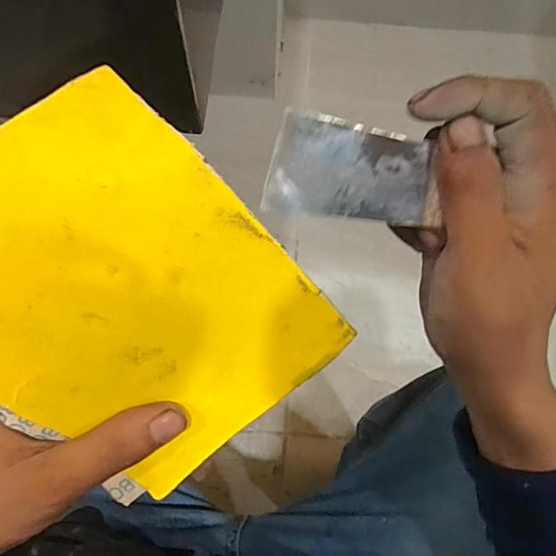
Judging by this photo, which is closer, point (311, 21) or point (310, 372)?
point (310, 372)

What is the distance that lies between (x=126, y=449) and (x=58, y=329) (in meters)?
0.06

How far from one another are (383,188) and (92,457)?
0.17 metres

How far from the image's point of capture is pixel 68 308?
0.18 metres

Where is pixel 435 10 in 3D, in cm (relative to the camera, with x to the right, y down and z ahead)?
(36.2, -61.4, 108.1)

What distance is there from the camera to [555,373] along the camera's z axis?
90.6 cm

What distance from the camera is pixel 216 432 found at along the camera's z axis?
0.22m

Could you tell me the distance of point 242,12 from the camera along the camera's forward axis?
1.06 meters

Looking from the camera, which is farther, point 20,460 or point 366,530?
point 366,530

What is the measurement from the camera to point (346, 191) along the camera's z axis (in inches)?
7.68

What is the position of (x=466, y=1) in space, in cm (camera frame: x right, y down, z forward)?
(42.2, -61.9, 105.6)

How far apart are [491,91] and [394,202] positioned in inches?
2.12

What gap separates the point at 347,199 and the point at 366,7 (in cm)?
110.5

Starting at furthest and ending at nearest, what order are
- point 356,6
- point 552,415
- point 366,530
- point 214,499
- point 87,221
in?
1. point 356,6
2. point 214,499
3. point 366,530
4. point 552,415
5. point 87,221

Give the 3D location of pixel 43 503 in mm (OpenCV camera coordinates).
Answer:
(-96, 93, 194)

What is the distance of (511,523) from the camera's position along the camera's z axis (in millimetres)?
280

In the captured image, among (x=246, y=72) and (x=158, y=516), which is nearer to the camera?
(x=158, y=516)

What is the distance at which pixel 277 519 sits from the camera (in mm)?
403

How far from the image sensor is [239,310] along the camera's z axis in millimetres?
202

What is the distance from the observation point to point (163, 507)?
419 mm

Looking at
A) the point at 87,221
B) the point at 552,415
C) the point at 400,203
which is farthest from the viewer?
the point at 552,415

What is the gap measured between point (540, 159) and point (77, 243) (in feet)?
0.59

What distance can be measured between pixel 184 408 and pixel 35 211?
0.343ft
